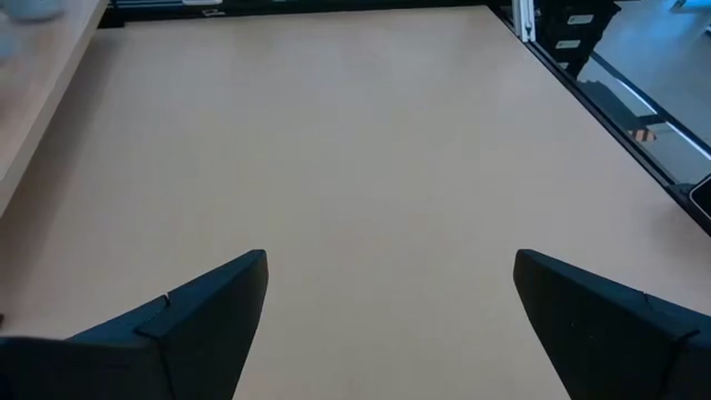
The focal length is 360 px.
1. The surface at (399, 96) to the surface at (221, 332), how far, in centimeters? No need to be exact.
36 centimeters
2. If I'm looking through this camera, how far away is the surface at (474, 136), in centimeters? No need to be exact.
36 centimeters
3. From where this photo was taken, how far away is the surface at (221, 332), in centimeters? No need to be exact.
8 centimeters
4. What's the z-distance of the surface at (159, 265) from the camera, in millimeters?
247 millimeters
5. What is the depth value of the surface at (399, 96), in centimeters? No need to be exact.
40 centimeters
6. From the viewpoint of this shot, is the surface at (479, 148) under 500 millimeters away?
Yes
